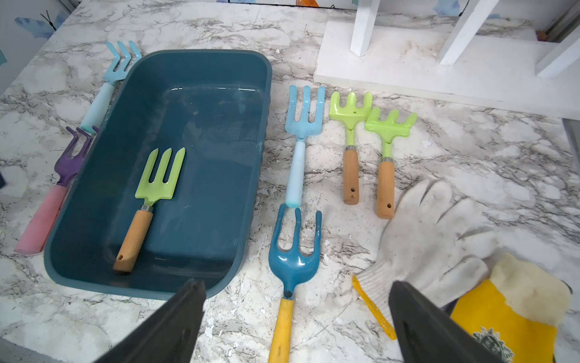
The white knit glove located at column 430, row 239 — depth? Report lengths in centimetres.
About 27.6 cm
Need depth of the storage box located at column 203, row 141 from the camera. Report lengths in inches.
About 14.2 in
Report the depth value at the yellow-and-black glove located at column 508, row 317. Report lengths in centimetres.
About 23.0 cm
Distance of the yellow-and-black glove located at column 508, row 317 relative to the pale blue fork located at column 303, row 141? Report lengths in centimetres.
About 32.3 cm
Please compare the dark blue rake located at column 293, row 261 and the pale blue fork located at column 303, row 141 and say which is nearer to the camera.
The dark blue rake
